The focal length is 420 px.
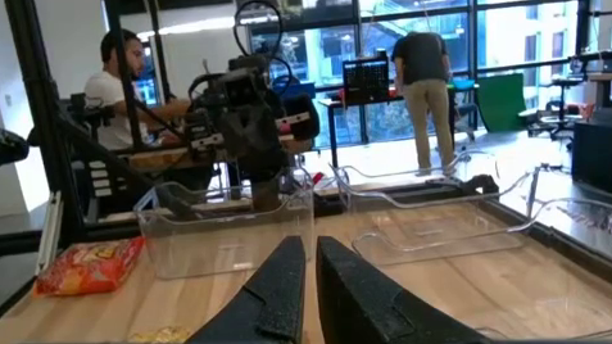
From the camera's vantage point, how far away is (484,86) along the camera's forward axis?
190.36 inches

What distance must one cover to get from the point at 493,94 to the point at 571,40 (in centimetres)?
102.1

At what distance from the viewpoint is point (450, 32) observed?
15.480 ft

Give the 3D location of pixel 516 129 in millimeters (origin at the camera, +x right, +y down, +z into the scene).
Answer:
(2389, -483, 4975)

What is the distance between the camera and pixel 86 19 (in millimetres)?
3822

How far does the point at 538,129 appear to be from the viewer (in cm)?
492.5

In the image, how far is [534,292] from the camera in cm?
46.0

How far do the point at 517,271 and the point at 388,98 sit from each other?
12.723 feet

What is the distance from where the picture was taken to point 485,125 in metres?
4.919

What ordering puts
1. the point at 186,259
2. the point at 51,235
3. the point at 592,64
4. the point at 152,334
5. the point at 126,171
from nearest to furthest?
the point at 152,334 < the point at 186,259 < the point at 51,235 < the point at 126,171 < the point at 592,64

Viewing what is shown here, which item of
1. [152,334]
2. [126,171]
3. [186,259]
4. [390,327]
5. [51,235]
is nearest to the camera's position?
[390,327]

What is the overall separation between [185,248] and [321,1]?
14.301ft

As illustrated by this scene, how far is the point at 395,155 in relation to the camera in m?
4.019

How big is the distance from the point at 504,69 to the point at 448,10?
0.925 m

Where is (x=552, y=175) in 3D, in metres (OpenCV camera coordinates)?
(2.145, 0.033, 3.808)

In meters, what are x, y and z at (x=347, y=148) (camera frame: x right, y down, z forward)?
(0.433, -0.250, 4.602)

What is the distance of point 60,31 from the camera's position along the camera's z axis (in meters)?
3.785

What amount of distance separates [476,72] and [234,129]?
4847mm

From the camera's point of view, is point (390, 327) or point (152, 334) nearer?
point (390, 327)

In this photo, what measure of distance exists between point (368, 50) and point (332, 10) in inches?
22.18

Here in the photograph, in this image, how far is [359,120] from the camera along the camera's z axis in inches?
178.56

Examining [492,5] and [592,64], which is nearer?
[592,64]

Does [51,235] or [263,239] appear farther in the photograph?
[51,235]
